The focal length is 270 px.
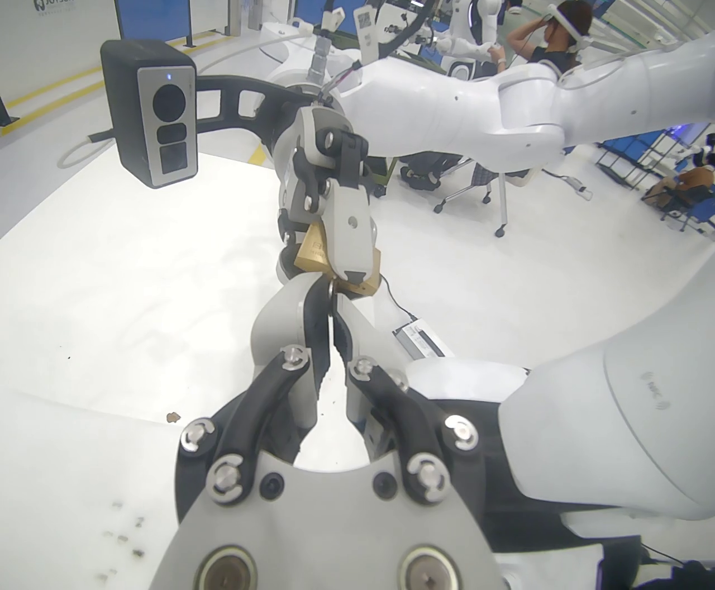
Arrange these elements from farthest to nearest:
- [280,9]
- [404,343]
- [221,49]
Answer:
[280,9], [221,49], [404,343]

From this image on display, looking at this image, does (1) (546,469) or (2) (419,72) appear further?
(1) (546,469)

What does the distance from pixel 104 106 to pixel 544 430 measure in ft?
10.13

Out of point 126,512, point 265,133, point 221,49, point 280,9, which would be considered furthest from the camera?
point 280,9

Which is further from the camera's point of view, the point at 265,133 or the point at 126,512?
the point at 126,512

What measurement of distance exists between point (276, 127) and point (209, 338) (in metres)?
0.27

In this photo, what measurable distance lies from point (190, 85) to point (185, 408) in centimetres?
29.9

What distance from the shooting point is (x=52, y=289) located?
0.33 metres

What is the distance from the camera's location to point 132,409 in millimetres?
277

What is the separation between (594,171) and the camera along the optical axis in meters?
3.80

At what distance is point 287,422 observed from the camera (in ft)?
0.27

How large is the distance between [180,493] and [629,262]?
3820mm

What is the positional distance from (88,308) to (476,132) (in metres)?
0.54

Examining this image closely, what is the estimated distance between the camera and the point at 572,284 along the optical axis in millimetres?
1903

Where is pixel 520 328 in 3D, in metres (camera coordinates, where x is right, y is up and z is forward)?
(1.033, -0.169, 1.474)

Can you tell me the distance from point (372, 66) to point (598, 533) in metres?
0.61

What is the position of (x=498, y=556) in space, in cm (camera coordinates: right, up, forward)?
(30.6, -49.0, 46.5)

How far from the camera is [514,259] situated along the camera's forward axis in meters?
1.89

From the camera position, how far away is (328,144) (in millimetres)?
134

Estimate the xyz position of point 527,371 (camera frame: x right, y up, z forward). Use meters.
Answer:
(0.588, -0.226, 0.805)

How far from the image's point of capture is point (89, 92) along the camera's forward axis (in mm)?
1981

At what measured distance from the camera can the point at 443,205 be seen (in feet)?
6.51

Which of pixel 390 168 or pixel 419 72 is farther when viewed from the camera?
pixel 390 168
